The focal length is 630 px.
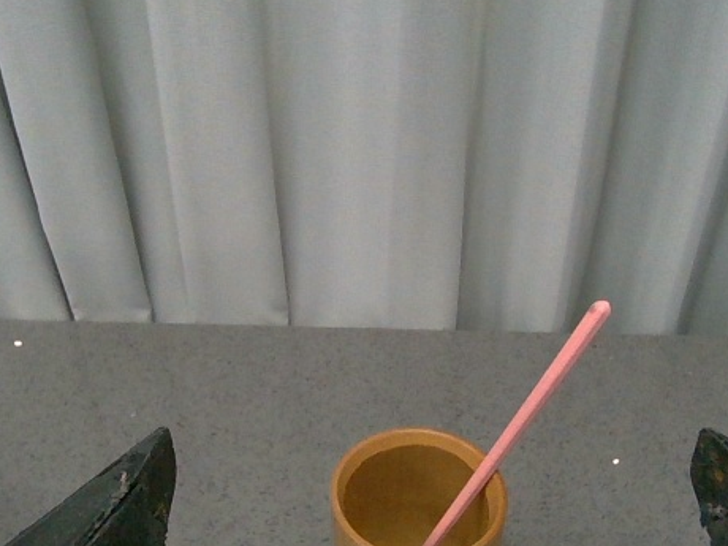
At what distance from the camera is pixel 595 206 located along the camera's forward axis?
0.61 m

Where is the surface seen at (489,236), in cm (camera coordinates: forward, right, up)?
(62.7, 12.5, 3.6)

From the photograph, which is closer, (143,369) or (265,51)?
(265,51)

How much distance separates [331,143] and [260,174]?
6.9cm

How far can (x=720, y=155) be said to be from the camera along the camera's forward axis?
0.56 metres

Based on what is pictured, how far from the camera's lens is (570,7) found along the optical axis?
20.06 inches

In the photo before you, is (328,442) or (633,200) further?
(633,200)

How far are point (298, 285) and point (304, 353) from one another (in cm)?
8.0

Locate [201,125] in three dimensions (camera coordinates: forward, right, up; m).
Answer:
(0.534, -0.136, 0.123)

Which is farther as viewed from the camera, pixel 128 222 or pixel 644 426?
pixel 128 222

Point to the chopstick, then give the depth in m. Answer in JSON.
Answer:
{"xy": [515, 429], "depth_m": 0.272}

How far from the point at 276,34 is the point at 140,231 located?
0.765ft

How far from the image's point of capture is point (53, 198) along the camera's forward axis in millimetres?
568

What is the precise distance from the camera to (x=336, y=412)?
1.723 feet

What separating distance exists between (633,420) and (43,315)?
22.74 inches

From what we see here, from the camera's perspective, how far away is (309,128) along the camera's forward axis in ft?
1.86

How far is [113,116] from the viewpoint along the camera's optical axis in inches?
22.51

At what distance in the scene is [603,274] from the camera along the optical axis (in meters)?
0.65
